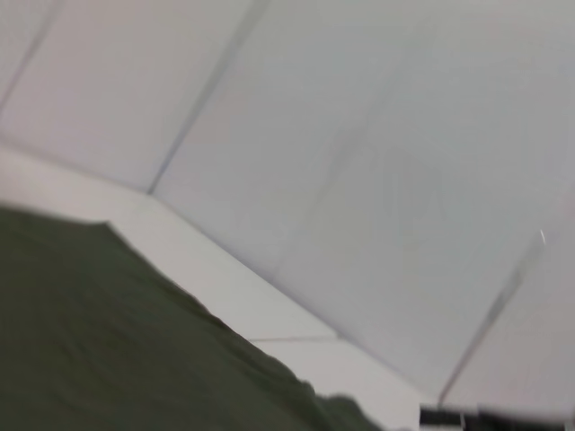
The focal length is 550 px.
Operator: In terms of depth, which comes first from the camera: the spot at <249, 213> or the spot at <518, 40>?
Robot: the spot at <518, 40>
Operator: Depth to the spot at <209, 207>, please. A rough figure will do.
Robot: 115cm
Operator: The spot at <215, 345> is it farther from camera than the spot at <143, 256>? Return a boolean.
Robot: false
